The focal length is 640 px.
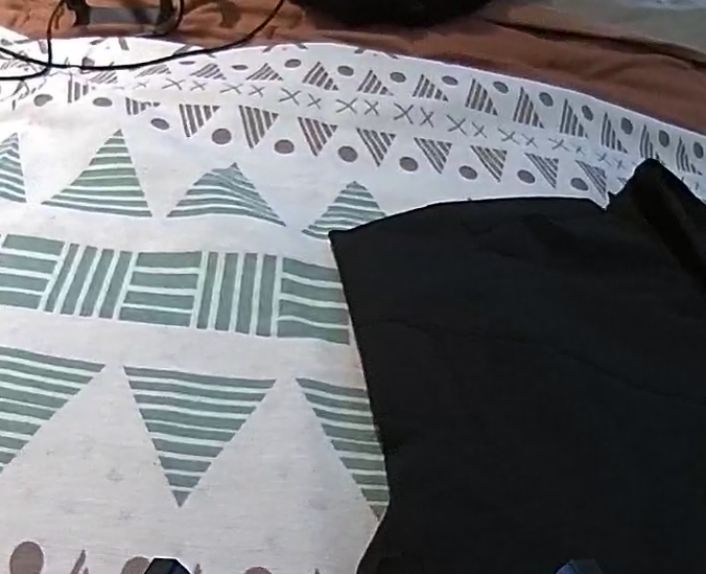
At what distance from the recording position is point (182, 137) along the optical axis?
442 millimetres

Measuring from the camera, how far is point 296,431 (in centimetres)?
28.0

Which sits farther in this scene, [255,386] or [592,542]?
[255,386]

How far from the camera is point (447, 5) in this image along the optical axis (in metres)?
0.644

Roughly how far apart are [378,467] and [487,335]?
93mm

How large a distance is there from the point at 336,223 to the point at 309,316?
0.091 metres

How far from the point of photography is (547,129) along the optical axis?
55.2 centimetres

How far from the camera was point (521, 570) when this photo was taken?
0.745 feet

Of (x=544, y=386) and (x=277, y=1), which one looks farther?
(x=277, y=1)

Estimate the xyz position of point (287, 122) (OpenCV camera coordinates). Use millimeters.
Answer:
(-50, -127, 481)

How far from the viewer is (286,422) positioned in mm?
283

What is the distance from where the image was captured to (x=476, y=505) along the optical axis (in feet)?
0.809

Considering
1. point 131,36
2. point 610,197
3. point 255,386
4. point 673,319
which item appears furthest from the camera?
point 131,36

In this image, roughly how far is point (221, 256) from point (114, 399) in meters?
0.110

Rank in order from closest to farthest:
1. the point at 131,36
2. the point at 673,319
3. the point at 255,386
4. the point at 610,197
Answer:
the point at 255,386 → the point at 673,319 → the point at 610,197 → the point at 131,36

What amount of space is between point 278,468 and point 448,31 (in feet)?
1.795

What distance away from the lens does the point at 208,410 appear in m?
0.283

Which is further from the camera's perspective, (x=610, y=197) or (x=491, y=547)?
(x=610, y=197)

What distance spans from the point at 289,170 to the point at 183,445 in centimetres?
23.5

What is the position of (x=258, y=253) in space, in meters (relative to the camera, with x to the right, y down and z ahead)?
(-0.053, -0.019, 0.358)

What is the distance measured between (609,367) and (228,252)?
220 millimetres

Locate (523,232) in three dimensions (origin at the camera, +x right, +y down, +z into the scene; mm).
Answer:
(107, -36, 393)

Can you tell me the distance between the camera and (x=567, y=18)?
70.8cm
